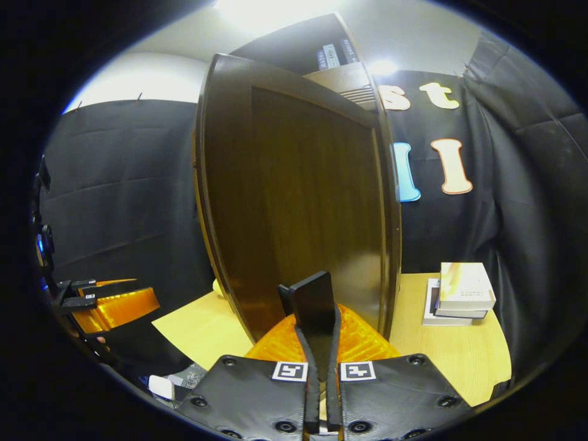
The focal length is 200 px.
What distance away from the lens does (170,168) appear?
32.9cm

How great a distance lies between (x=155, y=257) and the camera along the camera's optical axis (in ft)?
1.095

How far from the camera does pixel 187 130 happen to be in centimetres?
31.8

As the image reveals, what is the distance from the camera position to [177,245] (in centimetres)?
36.5

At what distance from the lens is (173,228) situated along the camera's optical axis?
1.176ft

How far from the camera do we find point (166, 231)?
1.155ft

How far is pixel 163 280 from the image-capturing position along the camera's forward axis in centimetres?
33.8

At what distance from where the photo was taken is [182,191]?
355mm

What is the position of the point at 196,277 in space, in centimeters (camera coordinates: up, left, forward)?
(-13.7, 22.0, 38.0)

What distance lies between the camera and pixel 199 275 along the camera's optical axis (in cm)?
38.3
